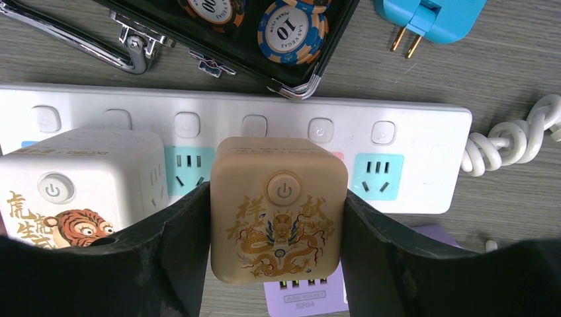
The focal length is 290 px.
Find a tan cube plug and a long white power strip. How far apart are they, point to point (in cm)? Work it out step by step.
Tan cube plug: at (279, 177), depth ≈ 11.1 cm
Long white power strip: at (396, 140), depth ≈ 18.9 cm
Difference across the image ≈ 8.0 cm
Depth difference = 18.9 - 11.1 = 7.8 cm
Distance = √(difference across the image² + depth difference²) = √(8.0² + 7.8²) = 11.2 cm
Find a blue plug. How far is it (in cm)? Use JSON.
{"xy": [440, 20], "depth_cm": 18.1}
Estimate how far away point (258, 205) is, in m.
0.113
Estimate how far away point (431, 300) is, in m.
0.058
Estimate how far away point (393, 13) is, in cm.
18.1
